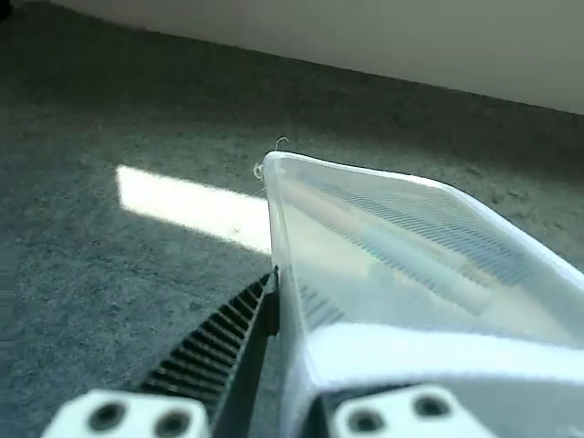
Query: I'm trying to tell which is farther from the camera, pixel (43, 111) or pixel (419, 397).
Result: pixel (43, 111)
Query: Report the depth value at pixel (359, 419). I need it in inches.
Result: 2.8 inches
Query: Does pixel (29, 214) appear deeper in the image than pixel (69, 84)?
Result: no
